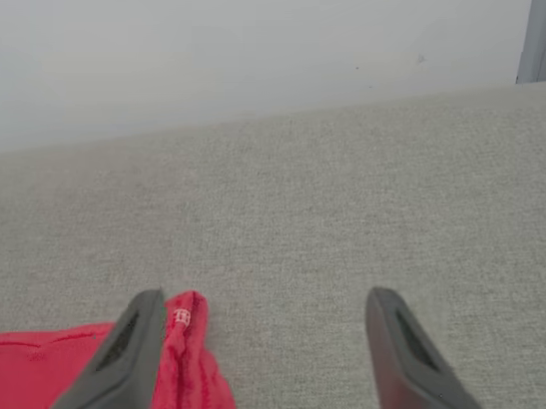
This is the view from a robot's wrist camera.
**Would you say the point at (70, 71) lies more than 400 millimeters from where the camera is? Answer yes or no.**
yes

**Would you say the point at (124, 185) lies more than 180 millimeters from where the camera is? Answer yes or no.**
yes

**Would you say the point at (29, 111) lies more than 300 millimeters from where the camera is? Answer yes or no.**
yes

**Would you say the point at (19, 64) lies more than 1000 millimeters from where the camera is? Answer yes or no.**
no

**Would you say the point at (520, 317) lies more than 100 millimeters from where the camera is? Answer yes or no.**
yes

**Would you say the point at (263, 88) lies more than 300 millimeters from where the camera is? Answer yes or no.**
yes

